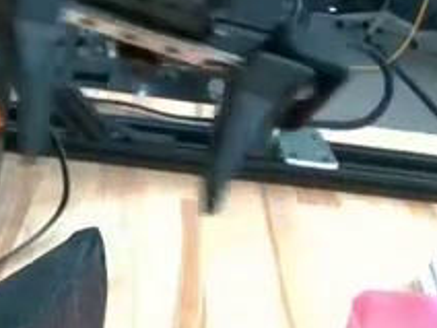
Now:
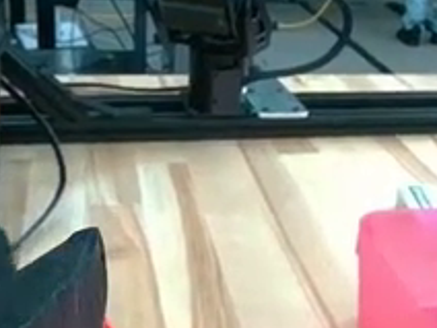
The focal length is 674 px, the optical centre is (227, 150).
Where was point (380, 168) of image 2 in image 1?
[404, 236]
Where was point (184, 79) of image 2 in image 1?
[218, 110]
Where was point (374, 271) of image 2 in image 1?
out of view
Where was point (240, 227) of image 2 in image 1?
[238, 278]
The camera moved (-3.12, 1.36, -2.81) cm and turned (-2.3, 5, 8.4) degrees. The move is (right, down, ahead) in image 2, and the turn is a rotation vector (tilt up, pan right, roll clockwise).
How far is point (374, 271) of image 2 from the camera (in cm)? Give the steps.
In image 1: out of view, so can't triangulate
Depth ≈ 36.6 cm
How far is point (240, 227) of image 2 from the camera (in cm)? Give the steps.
In image 1: (238, 278)
Lens distortion: small
Corrected for the turn = (238, 278) rotated by (2.3, -5, -8.4) degrees = (196, 252)
Shift in x = 196 - 240 = -44 px
Pixels from centre = 196 - 227 = -31 px
Depth = (focal length · move right - pixels from centre · move ahead) / shift = (674 · (-3.12) - (-31) · (-2.81)) / (-44) = (-2102.88 - 87.11) / (-44) = -2189.99 / (-44) = 49.8 cm
